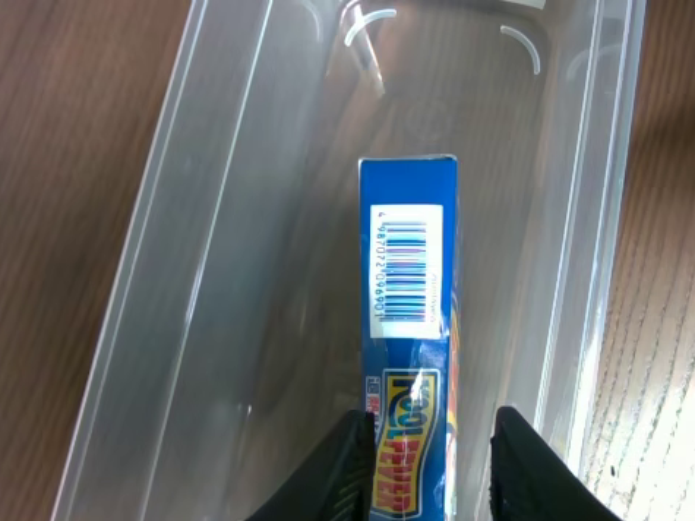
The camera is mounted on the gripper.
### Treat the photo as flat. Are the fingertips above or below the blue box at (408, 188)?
In the photo, the fingertips are below the blue box at (408, 188).

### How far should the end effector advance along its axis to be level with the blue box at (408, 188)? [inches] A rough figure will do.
Estimated 2 in.

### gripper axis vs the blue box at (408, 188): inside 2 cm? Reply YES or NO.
NO.

